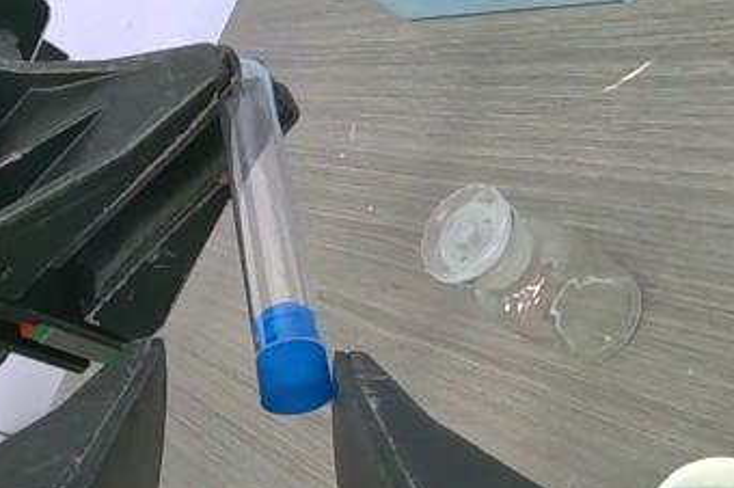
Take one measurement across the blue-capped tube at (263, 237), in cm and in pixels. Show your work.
Actual size ≈ 1.1 cm
Edge pixels: (237, 241), (297, 232)
Apparent size = √((297 - 237)² + (241 - 232)²) = 61 px
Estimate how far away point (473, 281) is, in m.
0.303
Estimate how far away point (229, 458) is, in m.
0.509
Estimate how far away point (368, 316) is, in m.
0.462
